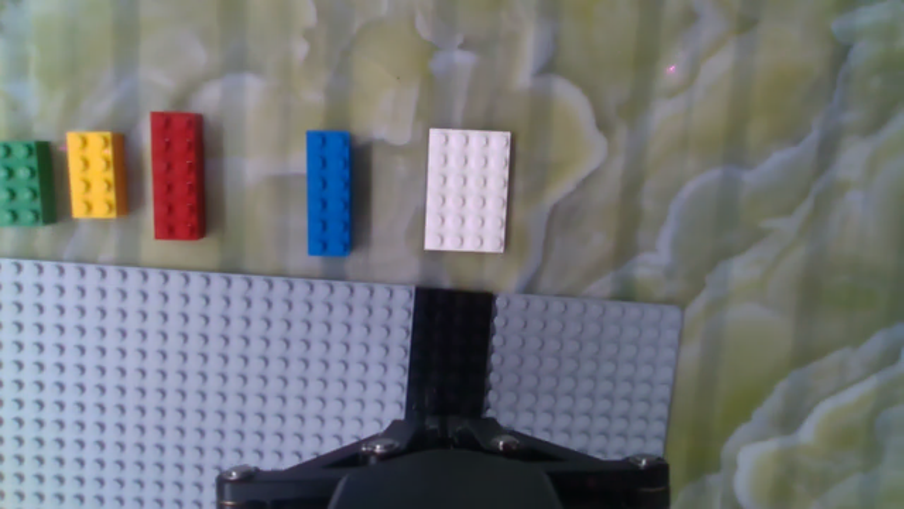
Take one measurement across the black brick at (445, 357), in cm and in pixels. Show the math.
Physical size ~ 3.3 cm
Endpoints: (409, 355), (489, 361)
Apparent size = sqrt((489 - 409)**2 + (361 - 355)**2) = 80 px
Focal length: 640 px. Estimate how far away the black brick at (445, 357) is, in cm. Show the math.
Depth = focal length * physical size / apparent size = 640 * 3.3 / 80 = 26.4 cm
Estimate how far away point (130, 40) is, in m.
0.241
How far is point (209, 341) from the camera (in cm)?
25.9
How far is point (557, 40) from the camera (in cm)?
25.0
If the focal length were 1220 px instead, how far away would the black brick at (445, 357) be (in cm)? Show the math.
Depth = focal length * physical size / apparent size = 1220 * 3.3 / 80 = 50.3 cm
